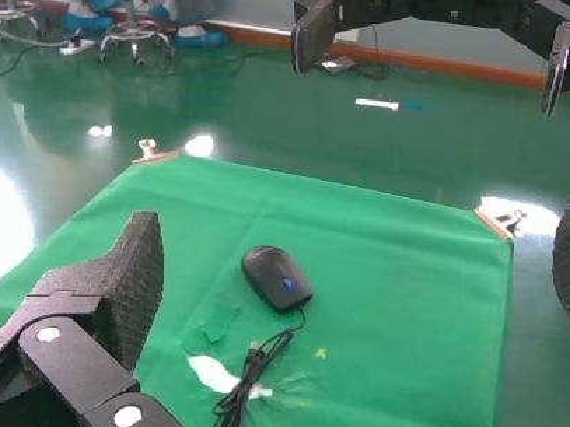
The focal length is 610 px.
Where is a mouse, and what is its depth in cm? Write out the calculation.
Location: (277, 277)
Edges: (255, 293), (297, 263)
Span in pixels = sqrt((297 - 255)^2 + (293 - 263)^2) = 52 px
Actual span: about 6.3 cm
Depth = focal length * actual span / span in pixels = 610 * 6.3 / 52 = 73.9 cm
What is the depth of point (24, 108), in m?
2.89
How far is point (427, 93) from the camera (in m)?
3.25
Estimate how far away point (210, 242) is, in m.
0.80
